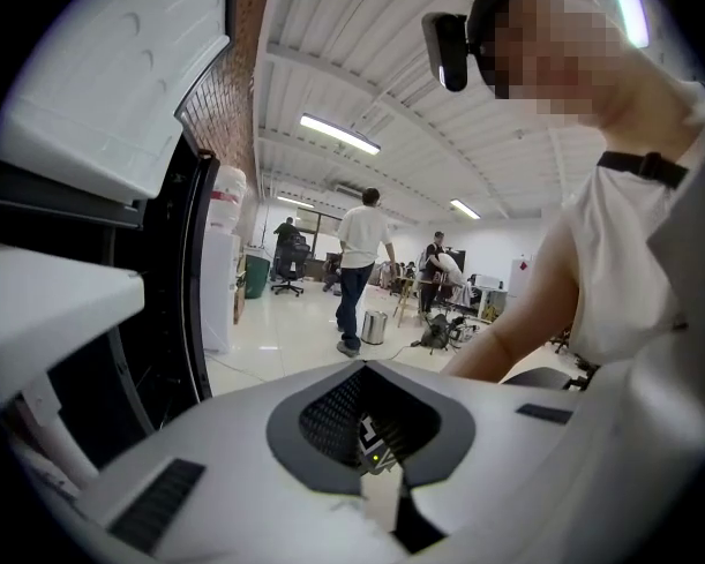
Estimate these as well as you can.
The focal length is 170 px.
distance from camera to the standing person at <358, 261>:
1.64 m.
